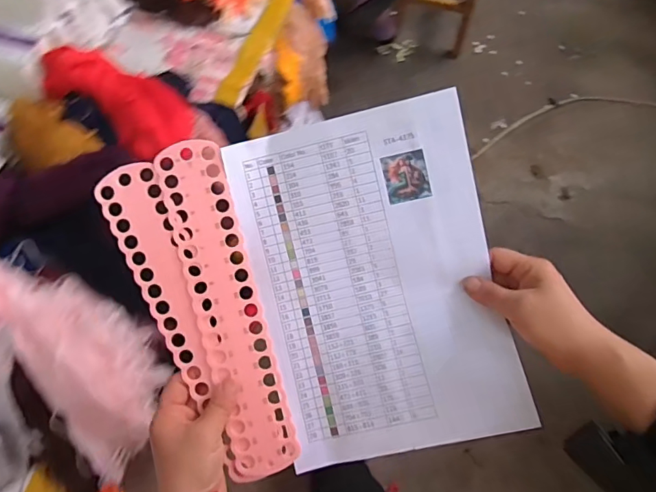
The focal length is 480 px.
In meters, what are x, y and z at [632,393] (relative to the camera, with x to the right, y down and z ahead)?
(0.215, 0.103, 0.364)

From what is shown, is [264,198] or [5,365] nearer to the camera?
[264,198]

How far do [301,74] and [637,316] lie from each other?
4.215ft

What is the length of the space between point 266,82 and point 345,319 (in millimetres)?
629

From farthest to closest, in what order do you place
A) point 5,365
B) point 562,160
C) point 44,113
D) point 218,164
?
point 562,160 > point 44,113 > point 5,365 > point 218,164

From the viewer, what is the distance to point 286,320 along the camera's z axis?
438 millimetres

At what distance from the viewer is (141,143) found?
672 millimetres

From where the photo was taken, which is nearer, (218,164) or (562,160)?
(218,164)

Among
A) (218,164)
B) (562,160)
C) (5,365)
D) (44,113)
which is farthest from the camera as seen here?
(562,160)

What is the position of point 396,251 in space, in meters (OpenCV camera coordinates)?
(0.060, 0.004, 0.435)

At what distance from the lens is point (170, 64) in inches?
33.47

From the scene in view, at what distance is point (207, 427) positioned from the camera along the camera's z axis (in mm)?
385

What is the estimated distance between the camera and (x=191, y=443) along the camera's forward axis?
0.379 metres

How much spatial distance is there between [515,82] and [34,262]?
1.752 metres

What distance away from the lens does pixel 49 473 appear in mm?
617

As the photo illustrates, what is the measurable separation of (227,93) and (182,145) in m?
0.476

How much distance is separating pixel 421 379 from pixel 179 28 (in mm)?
815

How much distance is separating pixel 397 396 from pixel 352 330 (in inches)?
2.65

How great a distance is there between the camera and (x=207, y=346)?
412 mm

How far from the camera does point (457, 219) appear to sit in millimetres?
424

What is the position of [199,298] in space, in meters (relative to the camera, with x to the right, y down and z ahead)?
(-0.111, 0.045, 0.409)

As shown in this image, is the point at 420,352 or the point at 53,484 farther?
the point at 53,484

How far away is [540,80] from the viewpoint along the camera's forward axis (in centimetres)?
179.0
